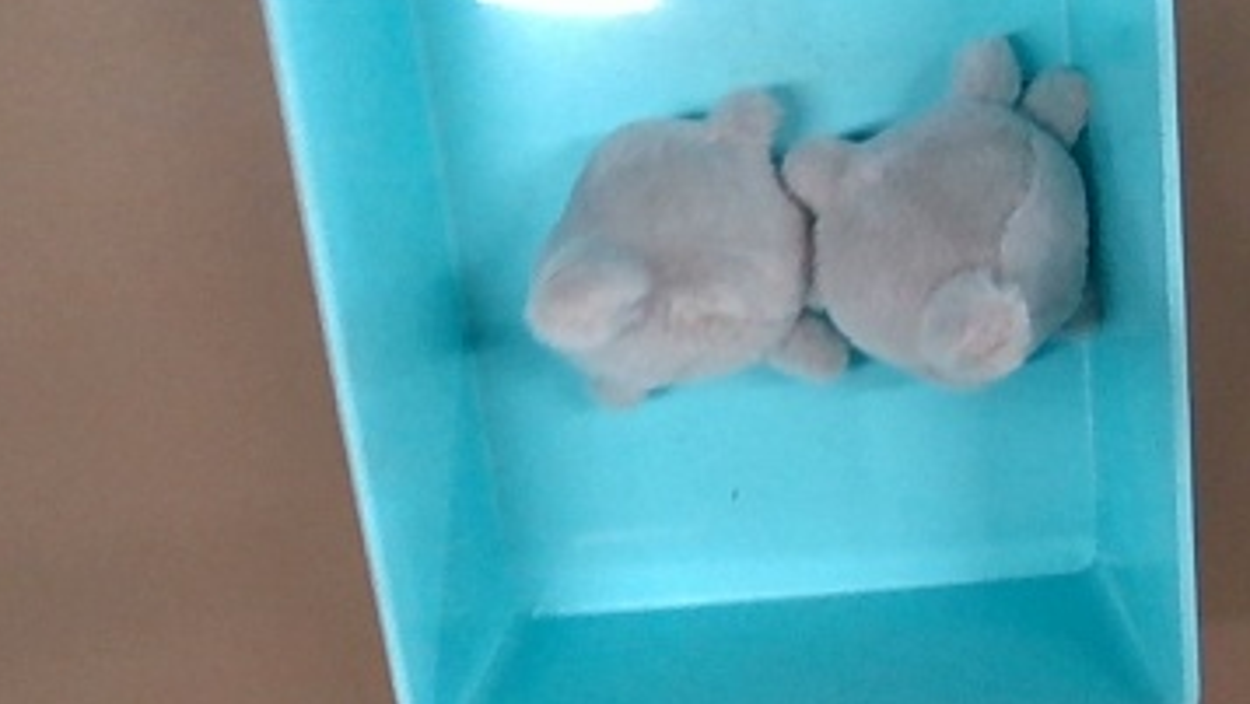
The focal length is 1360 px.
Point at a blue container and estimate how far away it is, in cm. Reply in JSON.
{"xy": [421, 530], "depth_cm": 43.8}
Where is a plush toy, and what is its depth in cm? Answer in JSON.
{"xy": [831, 246], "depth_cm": 42.9}
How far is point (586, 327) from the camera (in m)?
0.391
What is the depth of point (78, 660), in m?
0.533
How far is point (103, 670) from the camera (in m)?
0.534
